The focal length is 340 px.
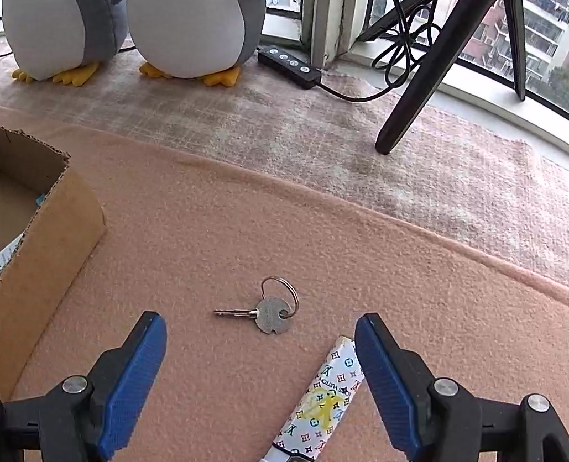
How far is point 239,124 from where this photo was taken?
10.31 inches

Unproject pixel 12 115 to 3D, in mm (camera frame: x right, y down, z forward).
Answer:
(-296, -128, 270)

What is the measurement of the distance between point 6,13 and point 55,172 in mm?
269

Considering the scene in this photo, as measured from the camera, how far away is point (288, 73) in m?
0.292

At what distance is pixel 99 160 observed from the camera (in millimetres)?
237

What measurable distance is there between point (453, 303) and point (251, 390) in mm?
131

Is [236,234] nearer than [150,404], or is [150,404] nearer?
[150,404]

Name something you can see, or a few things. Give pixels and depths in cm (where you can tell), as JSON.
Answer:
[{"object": "black tripod", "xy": [452, 26], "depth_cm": 17.6}, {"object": "patterned lighter", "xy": [321, 408], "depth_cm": 15.1}, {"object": "box", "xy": [36, 287], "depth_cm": 14.8}, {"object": "power strip", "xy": [288, 66], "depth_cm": 29.0}, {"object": "ring", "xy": [265, 315]}]

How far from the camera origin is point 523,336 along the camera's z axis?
0.179 m

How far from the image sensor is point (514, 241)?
218 millimetres

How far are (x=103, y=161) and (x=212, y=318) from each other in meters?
0.155

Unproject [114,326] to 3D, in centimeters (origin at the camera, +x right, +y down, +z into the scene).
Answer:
(-9.8, 5.6, 17.5)

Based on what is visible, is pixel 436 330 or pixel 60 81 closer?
pixel 436 330

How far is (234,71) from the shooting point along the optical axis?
28.5cm

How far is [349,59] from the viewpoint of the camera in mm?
308

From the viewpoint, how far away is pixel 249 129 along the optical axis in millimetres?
259

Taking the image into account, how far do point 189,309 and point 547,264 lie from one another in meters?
0.263

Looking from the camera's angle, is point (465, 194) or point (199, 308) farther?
point (465, 194)
